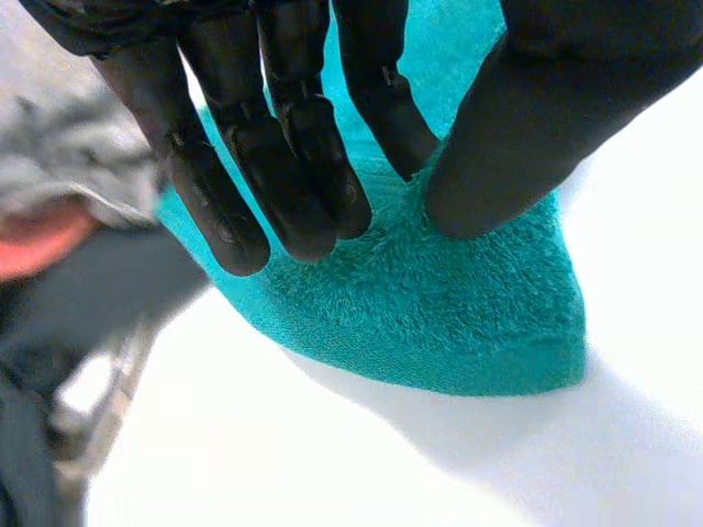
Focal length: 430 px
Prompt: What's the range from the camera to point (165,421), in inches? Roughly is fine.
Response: around 10 inches

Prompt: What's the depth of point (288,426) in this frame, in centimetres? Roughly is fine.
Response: around 21 centimetres

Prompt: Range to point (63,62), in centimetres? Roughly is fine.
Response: around 59 centimetres

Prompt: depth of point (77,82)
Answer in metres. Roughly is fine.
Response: around 0.60 metres

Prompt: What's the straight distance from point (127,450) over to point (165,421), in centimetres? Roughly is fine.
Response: around 3 centimetres

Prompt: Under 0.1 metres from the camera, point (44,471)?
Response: no

